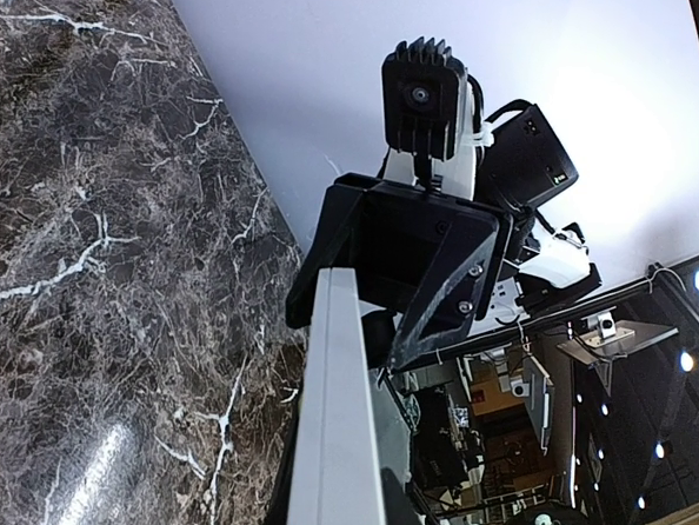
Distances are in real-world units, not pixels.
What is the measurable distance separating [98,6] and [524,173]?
0.50 meters

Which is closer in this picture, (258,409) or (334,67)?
(258,409)

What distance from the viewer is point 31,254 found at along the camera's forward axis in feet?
0.76

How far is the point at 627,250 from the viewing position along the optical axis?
0.74 meters

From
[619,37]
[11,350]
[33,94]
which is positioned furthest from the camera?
[619,37]

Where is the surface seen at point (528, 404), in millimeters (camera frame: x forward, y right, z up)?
(983, 492, -382)

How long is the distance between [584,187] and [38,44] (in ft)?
2.85

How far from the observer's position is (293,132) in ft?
2.29

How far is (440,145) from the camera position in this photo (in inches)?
7.28

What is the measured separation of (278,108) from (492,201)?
52.9 cm

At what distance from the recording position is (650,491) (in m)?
3.02

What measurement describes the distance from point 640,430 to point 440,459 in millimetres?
2228

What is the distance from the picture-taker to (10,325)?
0.658 ft

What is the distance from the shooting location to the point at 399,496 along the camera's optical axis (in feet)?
0.24

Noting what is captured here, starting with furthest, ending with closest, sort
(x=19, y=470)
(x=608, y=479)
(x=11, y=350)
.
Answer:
(x=608, y=479) > (x=11, y=350) > (x=19, y=470)

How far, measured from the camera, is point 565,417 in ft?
14.50

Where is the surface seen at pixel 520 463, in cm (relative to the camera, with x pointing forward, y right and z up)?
(445.2, 223.2, -256.0)

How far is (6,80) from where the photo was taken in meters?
0.23

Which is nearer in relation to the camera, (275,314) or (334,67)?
(275,314)

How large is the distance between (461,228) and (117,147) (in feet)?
1.15

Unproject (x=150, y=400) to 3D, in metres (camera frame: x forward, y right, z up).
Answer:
(0.304, -0.171, -0.118)

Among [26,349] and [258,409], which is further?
[258,409]

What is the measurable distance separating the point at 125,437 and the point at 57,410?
0.214 ft
